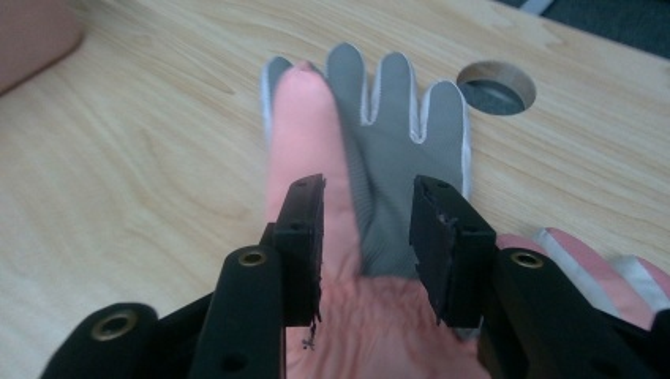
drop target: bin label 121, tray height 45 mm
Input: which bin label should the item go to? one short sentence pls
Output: It should go to the bin labelled 121.
Input: From where this photo was taken, how far away is the spot at pixel x=334, y=56?
Output: It's 7.8 in away.
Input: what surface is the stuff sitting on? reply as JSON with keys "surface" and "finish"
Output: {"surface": "table or desk", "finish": "light wood grain"}
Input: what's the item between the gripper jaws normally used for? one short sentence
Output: It's a glove, worn to cover and protect a hand.
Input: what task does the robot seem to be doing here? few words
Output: picking up or handling a glove
